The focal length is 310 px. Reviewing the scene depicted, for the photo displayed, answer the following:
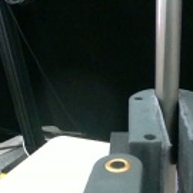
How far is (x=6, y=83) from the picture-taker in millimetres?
1638

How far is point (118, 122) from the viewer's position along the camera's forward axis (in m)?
1.459

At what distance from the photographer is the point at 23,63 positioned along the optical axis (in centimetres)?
158.4

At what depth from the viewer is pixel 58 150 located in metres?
0.641

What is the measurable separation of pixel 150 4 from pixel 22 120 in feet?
3.014

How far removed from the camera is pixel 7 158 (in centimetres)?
194.2

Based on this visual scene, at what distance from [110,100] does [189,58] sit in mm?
438

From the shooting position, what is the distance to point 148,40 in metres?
1.218

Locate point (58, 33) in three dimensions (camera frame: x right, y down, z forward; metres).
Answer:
(-0.168, -0.284, 1.438)

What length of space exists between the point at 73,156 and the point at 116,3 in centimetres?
80.3

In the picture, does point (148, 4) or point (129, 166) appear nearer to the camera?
point (129, 166)

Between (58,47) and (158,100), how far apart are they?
54.92 inches

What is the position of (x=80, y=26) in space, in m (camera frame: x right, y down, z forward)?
(-0.063, -0.303, 1.364)

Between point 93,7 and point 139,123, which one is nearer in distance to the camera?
point 139,123

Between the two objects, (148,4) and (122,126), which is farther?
(122,126)

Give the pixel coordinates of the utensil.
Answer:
[167, 10]

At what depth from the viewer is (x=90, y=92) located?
147.5 centimetres

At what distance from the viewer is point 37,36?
4.924 feet
